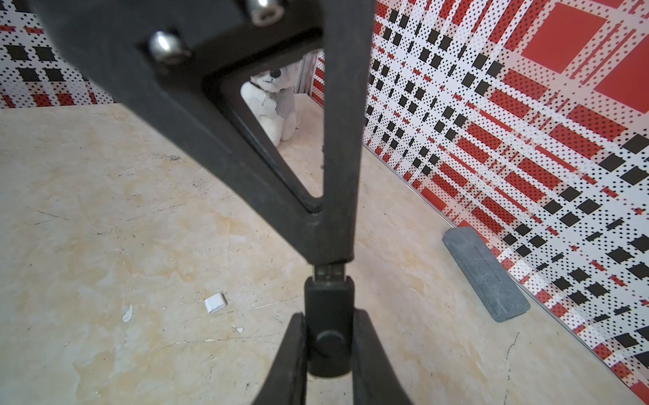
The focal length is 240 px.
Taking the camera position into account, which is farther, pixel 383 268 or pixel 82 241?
pixel 383 268

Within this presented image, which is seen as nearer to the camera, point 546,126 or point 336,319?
point 336,319

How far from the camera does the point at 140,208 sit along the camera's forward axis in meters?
0.346

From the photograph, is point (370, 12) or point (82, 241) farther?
point (82, 241)

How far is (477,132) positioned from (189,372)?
59.6 centimetres

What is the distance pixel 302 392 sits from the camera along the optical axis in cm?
7.5

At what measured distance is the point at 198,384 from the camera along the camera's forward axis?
24.3cm

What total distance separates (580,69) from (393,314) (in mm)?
452

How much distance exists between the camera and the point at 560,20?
35.1 centimetres

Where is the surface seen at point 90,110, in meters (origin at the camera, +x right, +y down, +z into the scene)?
(-0.438, -0.161, 0.442)

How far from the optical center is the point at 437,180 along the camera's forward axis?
1.912 feet

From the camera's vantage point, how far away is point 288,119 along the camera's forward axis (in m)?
0.521

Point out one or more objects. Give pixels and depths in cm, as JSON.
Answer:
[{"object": "black usb drive", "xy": [329, 318], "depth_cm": 9.0}]

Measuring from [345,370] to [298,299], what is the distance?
24.3cm

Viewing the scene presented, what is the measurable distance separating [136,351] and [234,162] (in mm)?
293

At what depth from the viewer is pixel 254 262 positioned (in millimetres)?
343

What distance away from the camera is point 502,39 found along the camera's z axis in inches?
16.06

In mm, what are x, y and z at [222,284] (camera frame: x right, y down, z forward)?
(-133, 100, 311)
